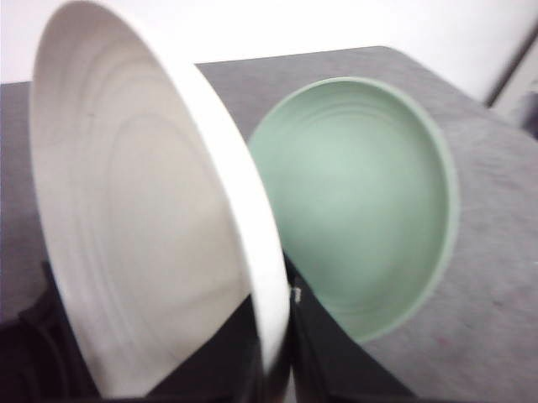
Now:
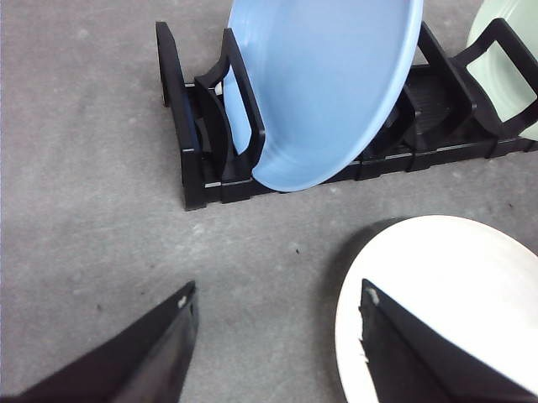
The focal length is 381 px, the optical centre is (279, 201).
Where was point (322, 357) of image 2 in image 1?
out of view
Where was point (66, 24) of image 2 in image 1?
out of view
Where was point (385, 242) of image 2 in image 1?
out of view
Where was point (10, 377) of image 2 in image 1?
out of view
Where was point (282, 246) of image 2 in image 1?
out of view
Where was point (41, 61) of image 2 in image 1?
out of view
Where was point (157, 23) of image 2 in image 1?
out of view
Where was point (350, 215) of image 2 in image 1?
out of view
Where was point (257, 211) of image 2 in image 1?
out of view
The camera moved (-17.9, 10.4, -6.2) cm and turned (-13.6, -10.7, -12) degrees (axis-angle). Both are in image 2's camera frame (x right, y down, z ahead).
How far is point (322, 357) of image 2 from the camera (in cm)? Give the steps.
In image 1: out of view, so can't triangulate
Estimated depth ≈ 27.3 cm
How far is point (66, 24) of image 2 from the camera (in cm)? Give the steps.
In image 1: out of view, so can't triangulate
Estimated depth ≈ 37.3 cm
